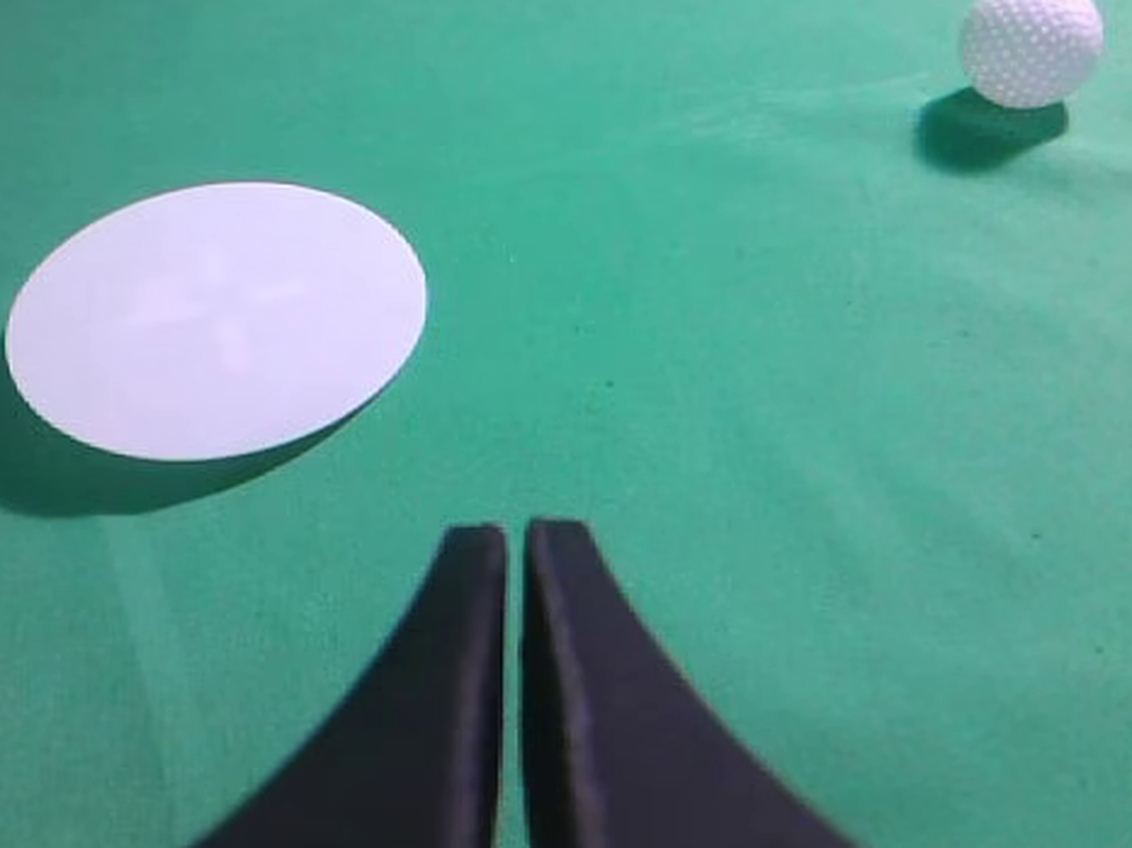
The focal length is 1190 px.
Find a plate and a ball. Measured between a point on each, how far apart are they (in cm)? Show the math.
Plate: at (217, 319), depth ≈ 34.6 cm
Ball: at (1033, 37), depth ≈ 35.4 cm
Difference in the image plane ≈ 25.2 cm
Depth difference = 35.4 − 34.6 = 0.8 cm
Distance = √(difference in the image plane² + depth difference²) = √(25.2² + 0.8²) = 25.2 cm
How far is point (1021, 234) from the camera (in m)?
0.333
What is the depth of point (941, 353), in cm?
30.4
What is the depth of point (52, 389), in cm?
32.7
